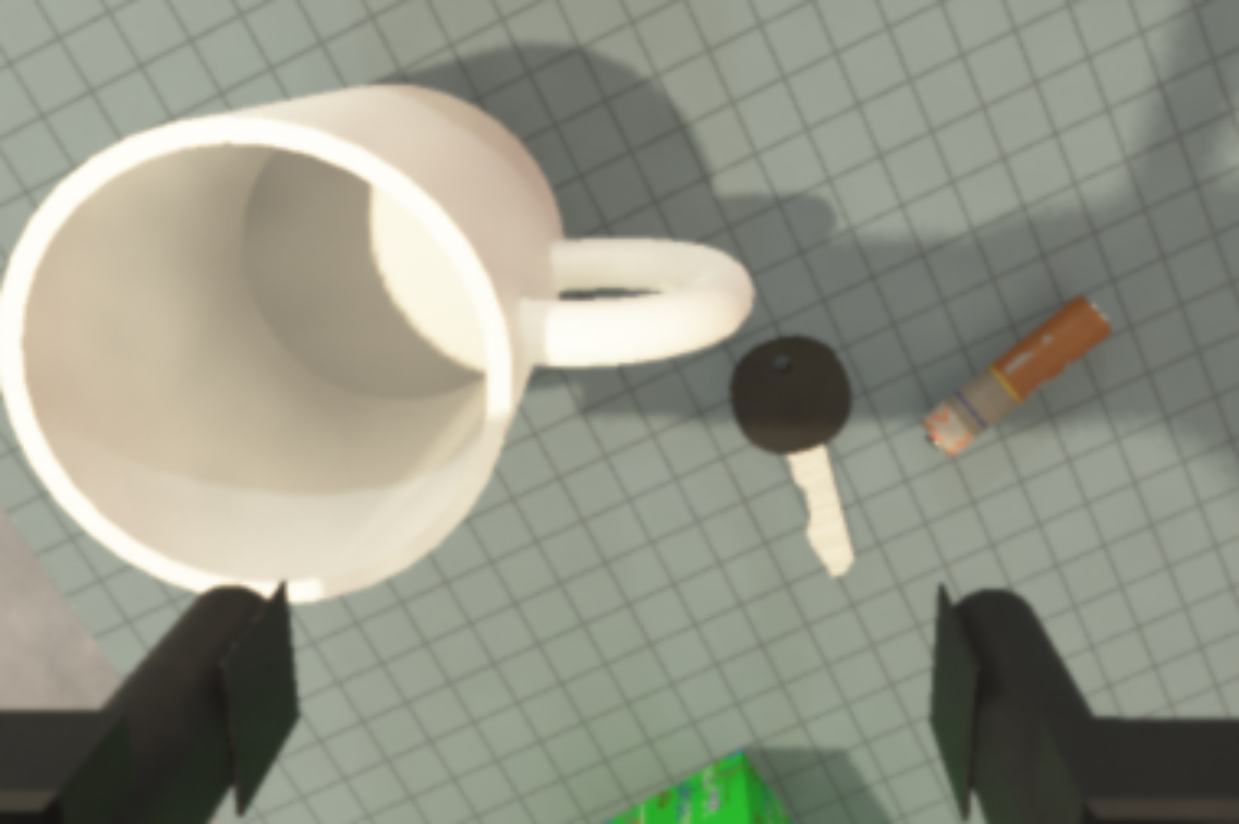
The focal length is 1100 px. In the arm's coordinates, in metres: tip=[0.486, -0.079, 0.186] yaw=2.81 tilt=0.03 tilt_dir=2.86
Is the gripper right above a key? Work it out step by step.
Key: at (799, 426)
Spot straight below the gripper: (635, 379)
Gap right in the image ~ 0.036 m
Gap up in the image ~ -0.010 m
Image right, in the arm's axes = (cos(yaw), sin(yaw)) = (cos(2.81), sin(2.81)) = (-0.946, 0.326)
Image up, in the arm's axes = (-sin(yaw), cos(yaw)) = (-0.326, -0.946)
Move = gap right * image right + gap up * image up = 0.036 * (-0.946, 0.326) + (-0.010) * (-0.326, -0.946) = (-0.031, 0.021) m
Target = tip + move = (0.486, -0.079) + (-0.031, 0.021) = (0.455, -0.058) m
Length of the move = sqrt((-0.031)**2 + 0.021**2) = 0.037 m
Lined up (within 0.02 m)? 0.037 >= 0.02, so no
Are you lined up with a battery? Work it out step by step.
Battery: at (1015, 377)
Spot straight below the gripper: (635, 379)
Gap right in the image ~ 0.081 m
Gap up in the image ~ 0.004 m
Image right, in the arm's axes = (cos(yaw), sin(yaw)) = (cos(2.81), sin(2.81)) = (-0.946, 0.326)
Image up, in the arm's axes = (-sin(yaw), cos(yaw)) = (-0.326, -0.946)
Move = gap right * image right + gap up * image up = 0.081 * (-0.946, 0.326) + 0.004 * (-0.326, -0.946) = (-0.078, 0.023) m
Target = tip + move = (0.486, -0.079) + (-0.078, 0.023) = (0.408, -0.056) m
Length of the move = sqrt((-0.078)**2 + 0.023**2) = 0.081 m
Lined up (within 0.02 m)? 0.081 >= 0.02, so no
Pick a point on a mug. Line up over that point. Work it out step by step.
Mug: at (312, 331)
Spot straight below the gripper: (635, 379)
Gap right in the image ~ -0.069 m
Gap up in the image ~ 0.012 m
Image right, in the arm's axes = (cos(yaw), sin(yaw)) = (cos(2.81), sin(2.81)) = (-0.946, 0.326)
Image up, in the arm's axes = (-sin(yaw), cos(yaw)) = (-0.326, -0.946)
Move = gap right * image right + gap up * image up = -0.069 * (-0.946, 0.326) + 0.012 * (-0.326, -0.946) = (0.061, -0.034) m
Target = tip + move = (0.486, -0.079) + (0.061, -0.034) = (0.547, -0.113) m
Length of the move = sqrt(0.061**2 + (-0.034)**2) = 0.070 m
Lined up before the move (within 0.02 m)? 0.070 >= 0.02, so no
